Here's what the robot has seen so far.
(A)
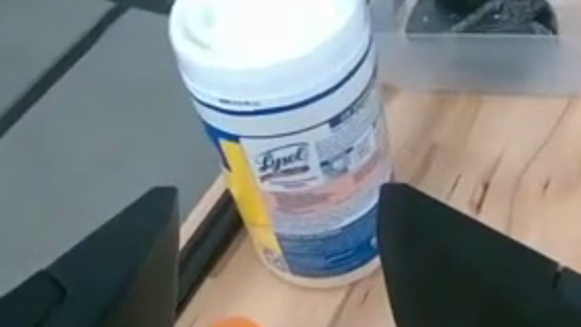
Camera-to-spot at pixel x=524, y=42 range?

~19.8 inches

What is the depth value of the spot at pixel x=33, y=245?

~67.4 inches

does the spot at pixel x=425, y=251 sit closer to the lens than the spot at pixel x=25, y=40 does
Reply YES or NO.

YES

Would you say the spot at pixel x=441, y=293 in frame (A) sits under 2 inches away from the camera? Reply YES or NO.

NO

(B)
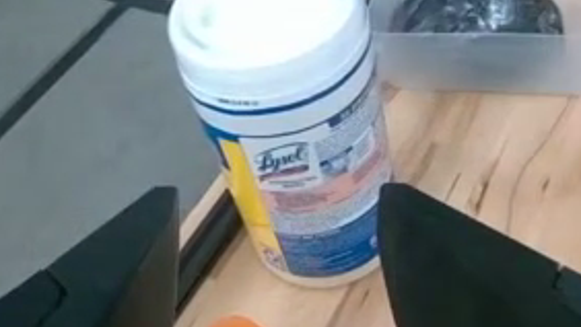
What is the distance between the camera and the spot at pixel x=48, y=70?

~86.6 inches

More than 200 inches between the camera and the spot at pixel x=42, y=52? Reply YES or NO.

NO

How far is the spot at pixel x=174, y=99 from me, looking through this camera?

~77.8 inches

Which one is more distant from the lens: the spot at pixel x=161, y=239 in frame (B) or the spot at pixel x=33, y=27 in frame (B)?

The spot at pixel x=33, y=27 in frame (B)

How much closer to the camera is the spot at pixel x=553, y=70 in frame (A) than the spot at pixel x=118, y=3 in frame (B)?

73.5 inches

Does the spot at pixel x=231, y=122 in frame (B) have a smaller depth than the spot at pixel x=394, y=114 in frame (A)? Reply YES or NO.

YES

